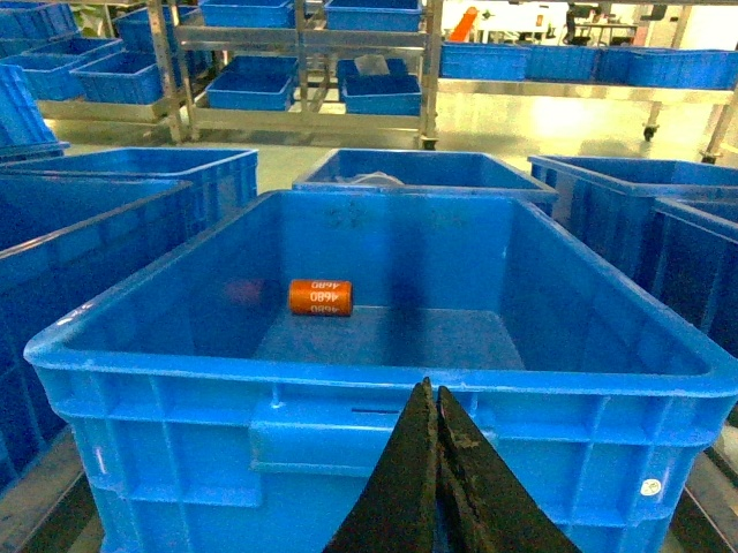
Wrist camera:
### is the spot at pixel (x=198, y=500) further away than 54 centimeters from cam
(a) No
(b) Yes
a

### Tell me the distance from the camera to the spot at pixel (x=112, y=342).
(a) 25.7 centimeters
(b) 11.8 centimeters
a

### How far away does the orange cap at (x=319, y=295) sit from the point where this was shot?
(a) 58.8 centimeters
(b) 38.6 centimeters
a

